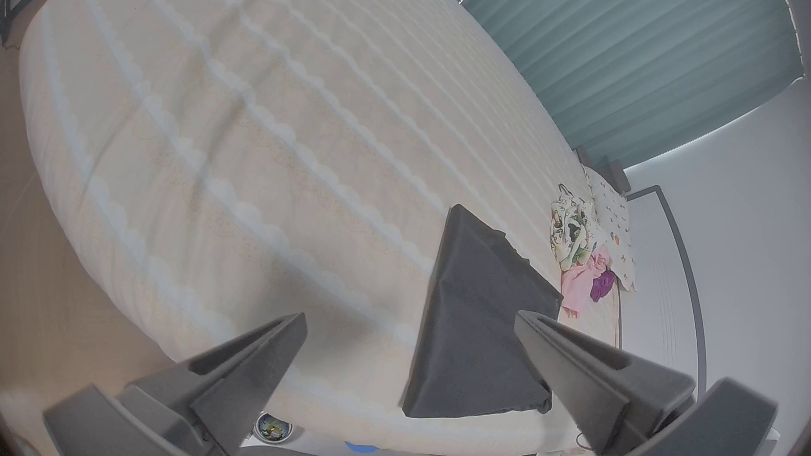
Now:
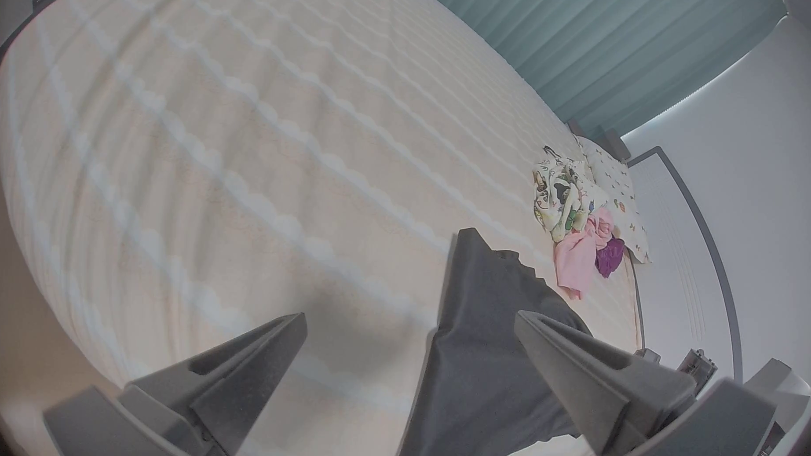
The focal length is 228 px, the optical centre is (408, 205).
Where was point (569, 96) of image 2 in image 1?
[582, 125]
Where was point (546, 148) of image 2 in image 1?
[561, 185]
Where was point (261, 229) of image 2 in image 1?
[402, 271]
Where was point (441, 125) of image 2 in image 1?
[495, 172]
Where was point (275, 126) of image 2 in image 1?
[397, 179]
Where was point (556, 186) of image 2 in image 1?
[569, 226]
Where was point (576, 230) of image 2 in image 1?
[580, 263]
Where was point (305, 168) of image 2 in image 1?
[422, 219]
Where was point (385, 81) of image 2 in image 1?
[458, 130]
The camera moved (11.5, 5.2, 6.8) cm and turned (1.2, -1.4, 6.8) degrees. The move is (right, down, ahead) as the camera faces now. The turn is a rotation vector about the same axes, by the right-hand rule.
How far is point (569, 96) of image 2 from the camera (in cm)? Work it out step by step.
Match in image 1: (582, 125)
Lens distortion: too large to triangulate
Depth by eye ≈ 127.9 cm
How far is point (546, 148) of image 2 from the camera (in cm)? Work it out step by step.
Match in image 1: (561, 185)
Lens distortion: too large to triangulate
Depth by eye ≈ 61.4 cm
